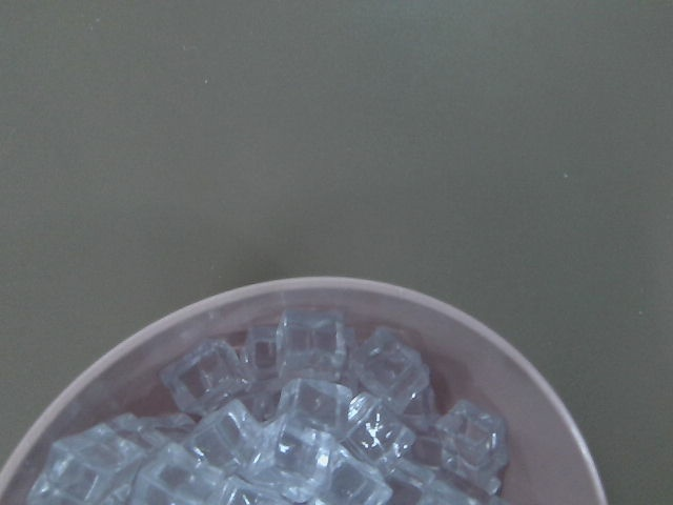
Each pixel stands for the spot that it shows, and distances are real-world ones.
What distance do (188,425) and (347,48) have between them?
0.204 meters

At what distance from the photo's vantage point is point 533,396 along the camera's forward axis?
0.176 meters

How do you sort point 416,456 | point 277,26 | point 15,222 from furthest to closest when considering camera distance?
1. point 277,26
2. point 15,222
3. point 416,456

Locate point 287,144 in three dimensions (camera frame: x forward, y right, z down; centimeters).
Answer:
(25.4, -2.6, -5.7)

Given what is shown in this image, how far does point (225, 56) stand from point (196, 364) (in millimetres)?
158

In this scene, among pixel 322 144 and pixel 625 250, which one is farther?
pixel 625 250

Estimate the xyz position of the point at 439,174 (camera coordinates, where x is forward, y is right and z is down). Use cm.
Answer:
(27.1, 5.6, -4.5)

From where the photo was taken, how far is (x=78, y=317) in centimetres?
22.5

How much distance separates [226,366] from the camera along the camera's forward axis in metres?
0.190

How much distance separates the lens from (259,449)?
17.7cm

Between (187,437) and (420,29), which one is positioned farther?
(420,29)

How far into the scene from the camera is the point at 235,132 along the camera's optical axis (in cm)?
24.9

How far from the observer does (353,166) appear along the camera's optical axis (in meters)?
0.260

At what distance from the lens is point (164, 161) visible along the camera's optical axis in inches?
9.44

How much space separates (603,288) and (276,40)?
0.761ft

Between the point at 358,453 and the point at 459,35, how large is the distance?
0.232m

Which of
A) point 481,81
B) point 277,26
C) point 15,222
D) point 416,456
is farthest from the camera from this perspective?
point 481,81

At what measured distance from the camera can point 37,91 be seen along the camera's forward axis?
23.0cm

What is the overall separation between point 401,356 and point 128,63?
0.191 meters

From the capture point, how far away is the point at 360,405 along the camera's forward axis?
19.0cm

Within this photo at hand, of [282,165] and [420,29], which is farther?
[420,29]

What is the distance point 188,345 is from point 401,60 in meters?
0.190

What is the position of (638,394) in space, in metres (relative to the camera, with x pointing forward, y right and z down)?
(0.285, 0.177, 0.081)
